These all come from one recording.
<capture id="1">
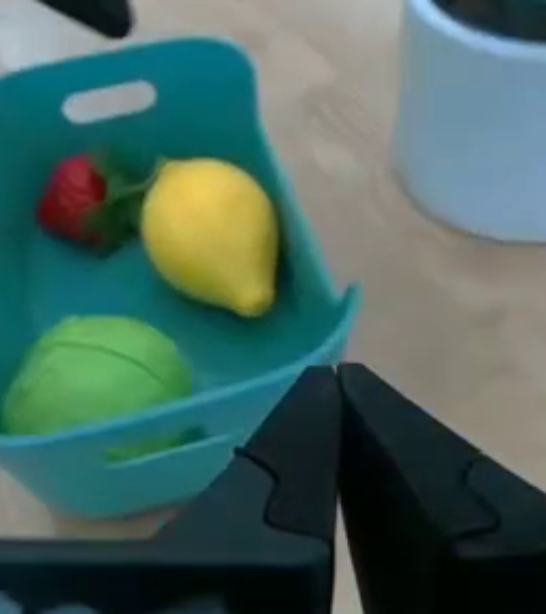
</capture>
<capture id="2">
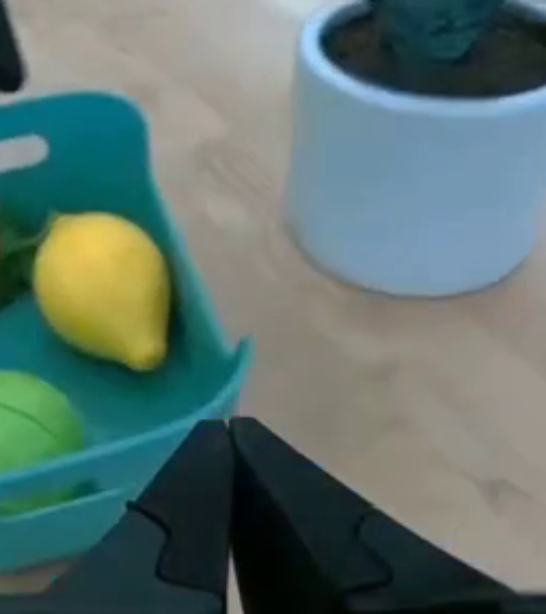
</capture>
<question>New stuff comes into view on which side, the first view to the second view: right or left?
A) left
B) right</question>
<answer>B) right</answer>
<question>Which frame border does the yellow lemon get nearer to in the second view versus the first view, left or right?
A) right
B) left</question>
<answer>B) left</answer>
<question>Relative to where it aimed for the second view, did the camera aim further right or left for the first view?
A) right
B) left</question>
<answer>B) left</answer>
